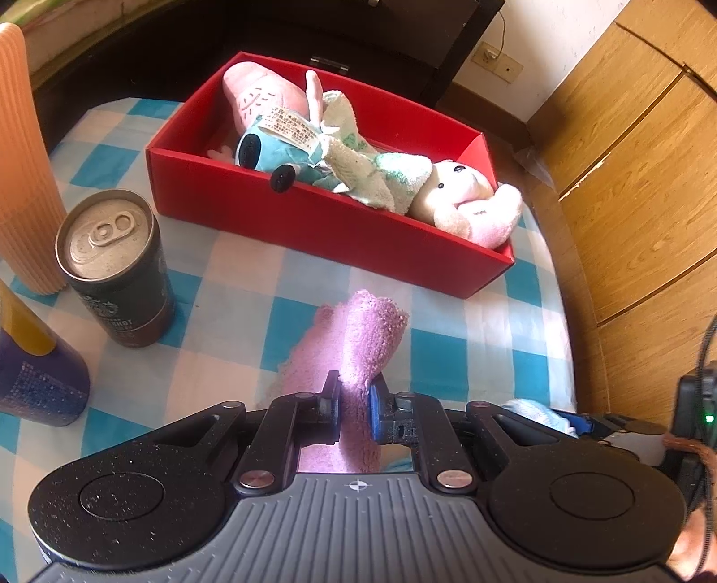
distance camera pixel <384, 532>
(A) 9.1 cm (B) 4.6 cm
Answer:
(B) 4.6 cm
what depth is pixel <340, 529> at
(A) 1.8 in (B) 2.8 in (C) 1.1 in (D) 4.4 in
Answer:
(A) 1.8 in
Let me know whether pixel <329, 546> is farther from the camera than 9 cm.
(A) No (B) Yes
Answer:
(A) No
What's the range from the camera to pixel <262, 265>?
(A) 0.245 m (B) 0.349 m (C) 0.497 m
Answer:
(A) 0.245 m
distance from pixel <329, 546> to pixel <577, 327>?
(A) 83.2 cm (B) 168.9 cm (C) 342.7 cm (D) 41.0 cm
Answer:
(A) 83.2 cm
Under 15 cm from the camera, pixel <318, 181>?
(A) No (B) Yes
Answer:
(A) No
